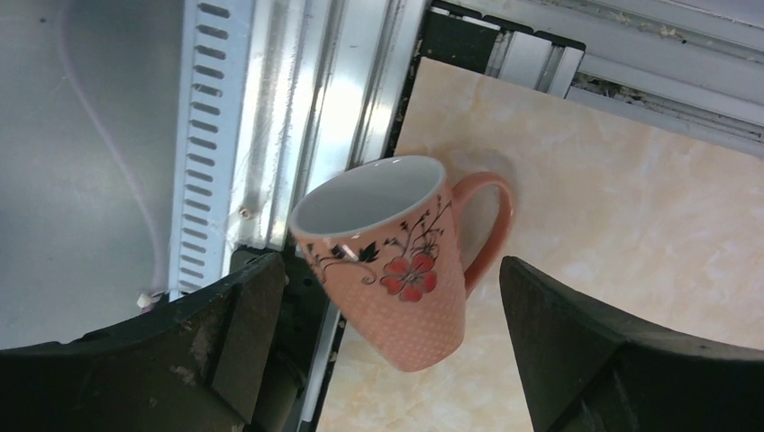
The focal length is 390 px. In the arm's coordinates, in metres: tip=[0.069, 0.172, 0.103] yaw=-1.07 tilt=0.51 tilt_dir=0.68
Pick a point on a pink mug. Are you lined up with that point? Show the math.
Pink mug: at (359, 209)
Spot straight below the gripper: (391, 251)
Gap right in the image ≈ -0.021 m
Gap up in the image ≈ 0.000 m
Image right, in the arm's axes = (cos(yaw), sin(yaw)) = (cos(-1.07), sin(-1.07)) = (0.480, -0.877)
Image up, in the arm's axes = (-sin(yaw), cos(yaw)) = (0.877, 0.480)
Move = gap right × image right + gap up × image up = -0.021 × (0.480, -0.877) + 0.000 × (0.877, 0.480) = (-0.010, 0.018) m
Target = tip + move = (0.069, 0.172) + (-0.010, 0.018) = (0.059, 0.190) m
Distance to move = √((-0.010)² + 0.018²) = 0.021 m
Lined up (within 0.02 m)? 0.021 ≥ 0.02, so no
